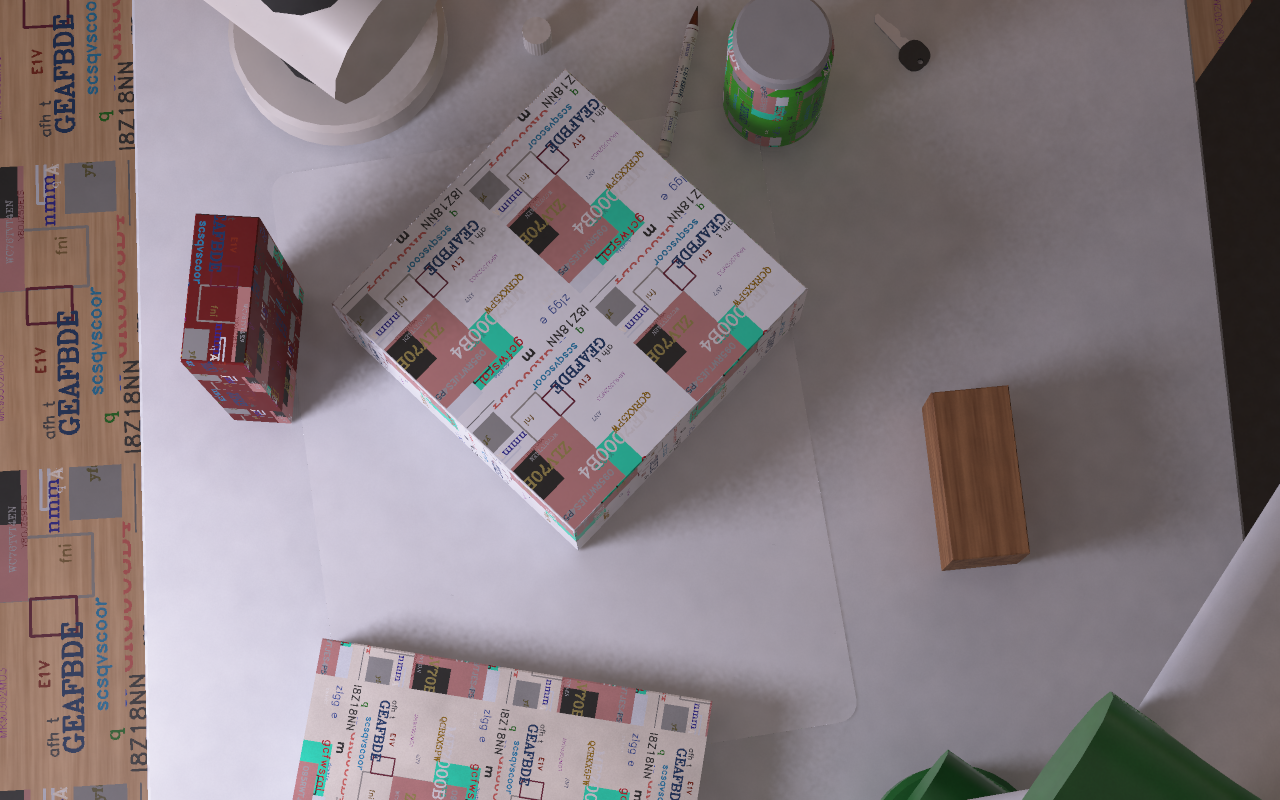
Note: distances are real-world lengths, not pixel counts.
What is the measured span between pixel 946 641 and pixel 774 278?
0.254m

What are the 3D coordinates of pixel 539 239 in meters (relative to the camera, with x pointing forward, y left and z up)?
(1.468, 0.061, 0.098)

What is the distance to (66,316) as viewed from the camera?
7.590 ft

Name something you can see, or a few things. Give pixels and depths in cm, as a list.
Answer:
- box [571,308]: 146.0 cm
- cap [537,36]: 155.9 cm

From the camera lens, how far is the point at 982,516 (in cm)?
146.7

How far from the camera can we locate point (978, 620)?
1508 mm

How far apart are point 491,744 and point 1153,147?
57.6 cm

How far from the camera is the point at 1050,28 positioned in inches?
62.29

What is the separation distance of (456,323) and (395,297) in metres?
0.041

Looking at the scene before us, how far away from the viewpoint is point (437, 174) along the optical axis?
1564 millimetres

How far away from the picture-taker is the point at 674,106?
1.564 m

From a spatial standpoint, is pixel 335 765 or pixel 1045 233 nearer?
pixel 335 765

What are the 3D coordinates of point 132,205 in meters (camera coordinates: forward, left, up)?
(2.334, 0.493, 0.189)

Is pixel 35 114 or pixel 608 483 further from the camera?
pixel 35 114

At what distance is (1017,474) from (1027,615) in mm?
98

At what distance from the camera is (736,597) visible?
1.511 metres

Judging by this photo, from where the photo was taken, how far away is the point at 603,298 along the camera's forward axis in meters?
1.461

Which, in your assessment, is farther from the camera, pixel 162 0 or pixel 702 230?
pixel 162 0
